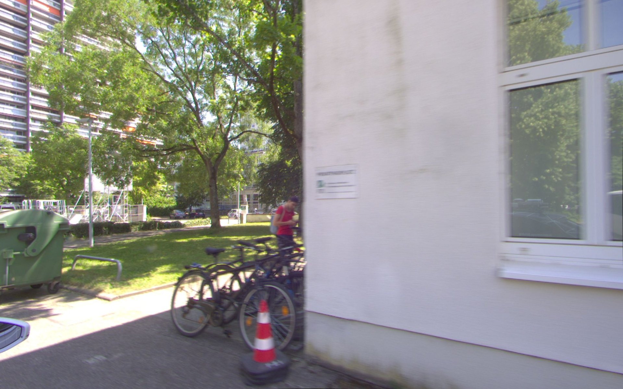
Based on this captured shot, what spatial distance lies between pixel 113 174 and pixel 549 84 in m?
17.8

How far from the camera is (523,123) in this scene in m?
2.85

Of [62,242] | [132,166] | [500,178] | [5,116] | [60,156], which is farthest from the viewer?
[5,116]

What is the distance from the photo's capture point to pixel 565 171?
2.68 metres

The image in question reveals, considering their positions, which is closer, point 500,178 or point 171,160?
point 500,178

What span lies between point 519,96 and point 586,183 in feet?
2.88

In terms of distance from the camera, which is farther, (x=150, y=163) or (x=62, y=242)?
(x=150, y=163)

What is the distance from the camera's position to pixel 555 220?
8.95 ft

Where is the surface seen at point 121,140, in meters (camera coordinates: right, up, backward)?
(-9.23, 2.80, -15.43)

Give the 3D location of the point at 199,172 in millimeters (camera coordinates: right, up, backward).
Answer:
(-7655, 1834, -21606)

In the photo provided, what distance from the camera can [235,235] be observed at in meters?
15.0

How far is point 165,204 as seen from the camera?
5853 centimetres

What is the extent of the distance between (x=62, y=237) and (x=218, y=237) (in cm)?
891

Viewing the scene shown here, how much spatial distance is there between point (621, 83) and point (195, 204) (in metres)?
59.8

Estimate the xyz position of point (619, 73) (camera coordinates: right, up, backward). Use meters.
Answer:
(2.10, 0.84, -2.17)

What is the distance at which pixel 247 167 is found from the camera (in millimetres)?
24898

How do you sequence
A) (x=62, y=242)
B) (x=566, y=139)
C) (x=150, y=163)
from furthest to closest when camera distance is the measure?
(x=150, y=163) > (x=62, y=242) > (x=566, y=139)

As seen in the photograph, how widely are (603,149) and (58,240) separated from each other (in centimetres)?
733

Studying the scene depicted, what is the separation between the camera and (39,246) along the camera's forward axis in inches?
209

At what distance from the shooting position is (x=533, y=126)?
2.83 metres

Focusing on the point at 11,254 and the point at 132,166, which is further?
the point at 132,166

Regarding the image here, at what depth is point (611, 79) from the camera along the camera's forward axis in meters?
2.19

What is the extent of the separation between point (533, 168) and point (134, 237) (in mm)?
16439
